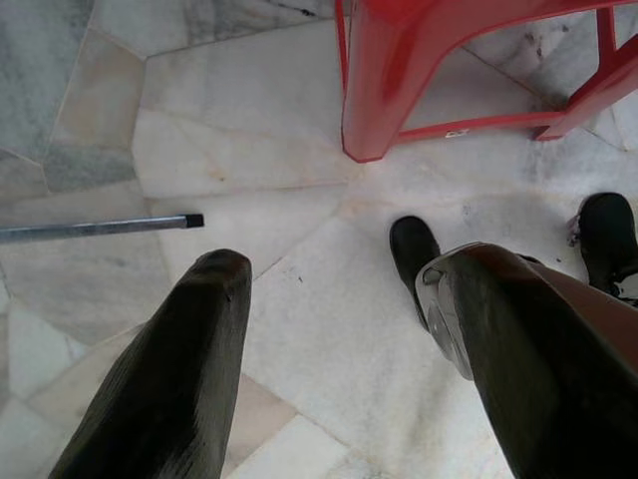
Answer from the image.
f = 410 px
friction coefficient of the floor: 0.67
Question: Which sits further from the lens, the spot at pixel (51, 272) or the point at (100, 228)?
Answer: The spot at pixel (51, 272)

Question: Quick one: depth of the red stool at (399, 81)?
Answer: 30.6 cm

Question: How far are the point at (100, 228) and the red stool at (399, 81) from each other?
Answer: 44.6 cm

Question: How far away does the spot at pixel (252, 177) sit from the point where this was shot?
Answer: 66.3 cm

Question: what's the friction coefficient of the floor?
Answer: it's 0.67

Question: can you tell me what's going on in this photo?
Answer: it's a view down past two dark gripper fingers at a stone floor, with part of a red plastic stool, a thin grey rod with a dark tip, and someone's dark footwear.

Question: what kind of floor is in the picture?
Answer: it's a pale stone floor made of irregular, marble-looking pieces.

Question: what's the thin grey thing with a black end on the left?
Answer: it looks like a metal rod or tube with a black tip.

